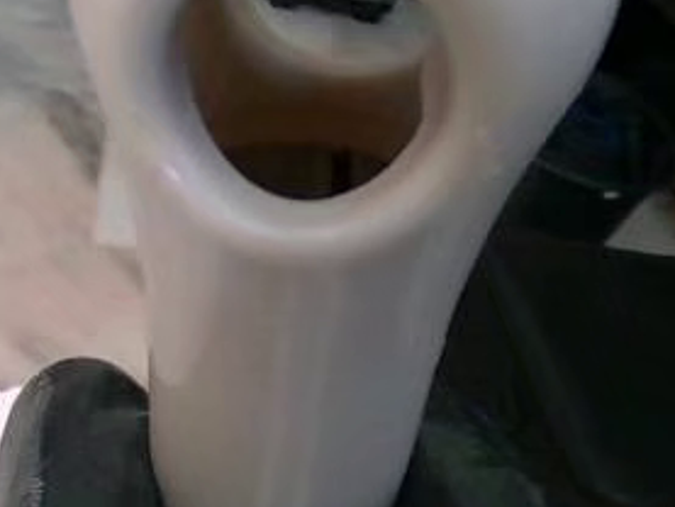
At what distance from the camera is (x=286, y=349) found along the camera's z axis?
64 millimetres

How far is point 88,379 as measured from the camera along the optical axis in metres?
0.087

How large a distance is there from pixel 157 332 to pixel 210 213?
1.3 centimetres

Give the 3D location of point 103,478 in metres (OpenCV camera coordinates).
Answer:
(-0.018, 0.017, 0.072)

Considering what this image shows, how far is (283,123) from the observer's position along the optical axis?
69 millimetres

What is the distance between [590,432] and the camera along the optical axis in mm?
913

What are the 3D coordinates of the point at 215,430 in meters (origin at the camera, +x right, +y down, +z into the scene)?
(-0.009, 0.013, 0.069)

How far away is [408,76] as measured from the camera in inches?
2.62

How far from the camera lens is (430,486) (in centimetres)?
7.8

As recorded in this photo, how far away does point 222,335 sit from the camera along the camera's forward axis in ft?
0.211

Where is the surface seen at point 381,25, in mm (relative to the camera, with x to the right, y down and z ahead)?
(3, -14, 67)

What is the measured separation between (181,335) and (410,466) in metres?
0.026

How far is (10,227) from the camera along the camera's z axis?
4.007ft

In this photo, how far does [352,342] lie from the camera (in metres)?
0.065
